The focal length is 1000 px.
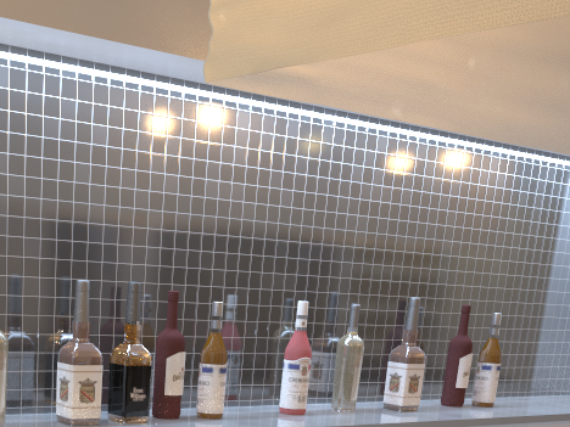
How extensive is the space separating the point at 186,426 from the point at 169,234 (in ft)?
1.03

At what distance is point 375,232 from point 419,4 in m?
1.31

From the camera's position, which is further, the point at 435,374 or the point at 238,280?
the point at 435,374

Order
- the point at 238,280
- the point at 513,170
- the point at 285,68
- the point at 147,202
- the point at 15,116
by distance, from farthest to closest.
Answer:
the point at 513,170, the point at 238,280, the point at 147,202, the point at 15,116, the point at 285,68

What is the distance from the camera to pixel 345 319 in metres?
1.85

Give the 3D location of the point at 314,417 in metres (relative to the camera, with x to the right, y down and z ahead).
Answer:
(0.05, 0.31, 1.62)

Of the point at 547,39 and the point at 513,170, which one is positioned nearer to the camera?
the point at 547,39

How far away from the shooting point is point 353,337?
1739 millimetres

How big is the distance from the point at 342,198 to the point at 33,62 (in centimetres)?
61

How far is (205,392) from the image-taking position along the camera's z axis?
1.51 metres

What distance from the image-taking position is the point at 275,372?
68.8 inches

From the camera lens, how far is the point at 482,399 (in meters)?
1.96

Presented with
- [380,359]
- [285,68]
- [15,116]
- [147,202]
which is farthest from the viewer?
[380,359]

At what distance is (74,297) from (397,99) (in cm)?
75

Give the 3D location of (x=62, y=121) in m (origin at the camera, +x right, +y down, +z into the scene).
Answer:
(-0.30, -0.12, 1.48)

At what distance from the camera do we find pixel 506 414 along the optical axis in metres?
1.87

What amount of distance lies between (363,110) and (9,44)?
73cm

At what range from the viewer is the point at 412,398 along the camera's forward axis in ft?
5.92

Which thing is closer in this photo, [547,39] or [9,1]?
[547,39]

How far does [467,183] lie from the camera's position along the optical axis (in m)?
2.06

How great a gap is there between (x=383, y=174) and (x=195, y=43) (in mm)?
547

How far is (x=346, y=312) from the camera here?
1857 millimetres

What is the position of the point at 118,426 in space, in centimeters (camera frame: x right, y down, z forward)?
(-22, 27, 137)
